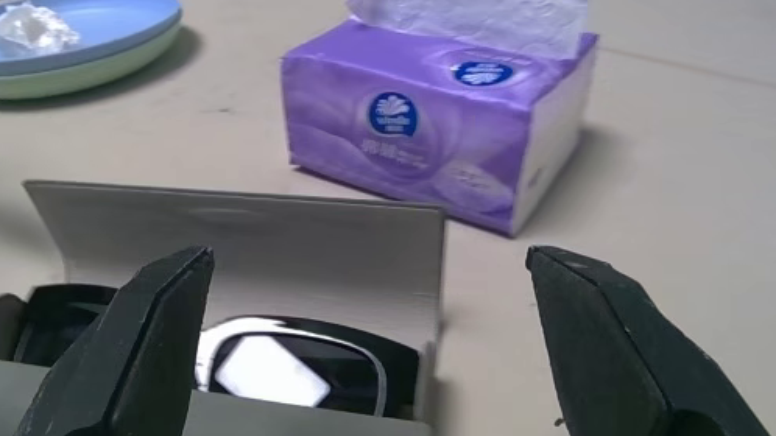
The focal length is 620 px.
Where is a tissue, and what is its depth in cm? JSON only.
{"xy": [27, 24], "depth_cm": 41.5}
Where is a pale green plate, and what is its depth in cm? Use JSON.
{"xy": [83, 77], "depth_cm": 41.1}
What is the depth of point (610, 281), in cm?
9.9
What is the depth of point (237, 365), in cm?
18.1
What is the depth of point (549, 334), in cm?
11.3
